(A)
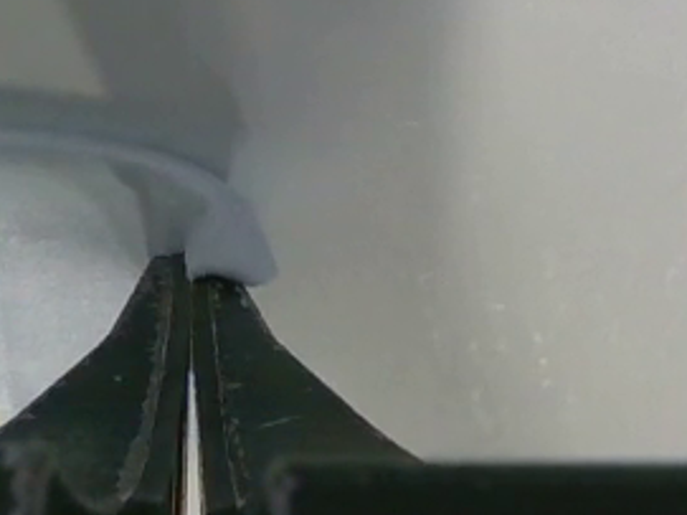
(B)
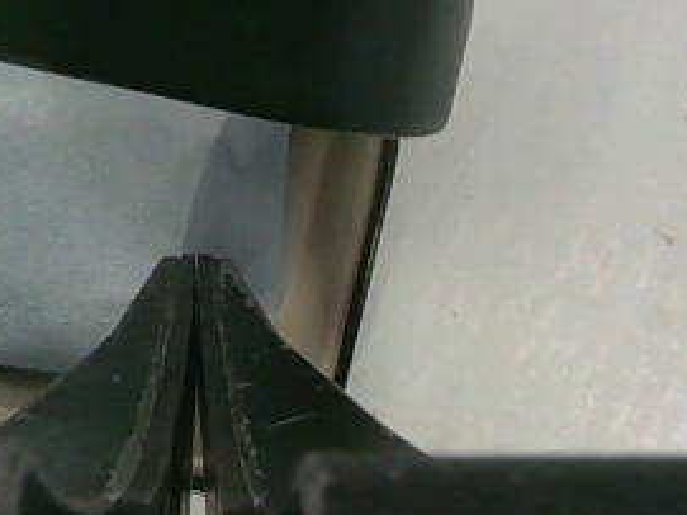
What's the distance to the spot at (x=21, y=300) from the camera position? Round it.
About 0.16 m
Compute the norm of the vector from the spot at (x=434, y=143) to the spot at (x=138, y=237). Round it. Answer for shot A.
About 0.05 m
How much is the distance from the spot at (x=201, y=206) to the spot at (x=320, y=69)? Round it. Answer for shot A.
About 0.03 m
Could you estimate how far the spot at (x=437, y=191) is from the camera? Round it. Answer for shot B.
About 0.16 m
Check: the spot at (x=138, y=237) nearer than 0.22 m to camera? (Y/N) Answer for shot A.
Y
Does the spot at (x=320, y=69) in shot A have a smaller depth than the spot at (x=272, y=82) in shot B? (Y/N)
N
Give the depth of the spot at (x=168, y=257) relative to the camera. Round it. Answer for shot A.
About 0.15 m
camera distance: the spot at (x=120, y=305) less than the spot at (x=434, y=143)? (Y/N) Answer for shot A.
N
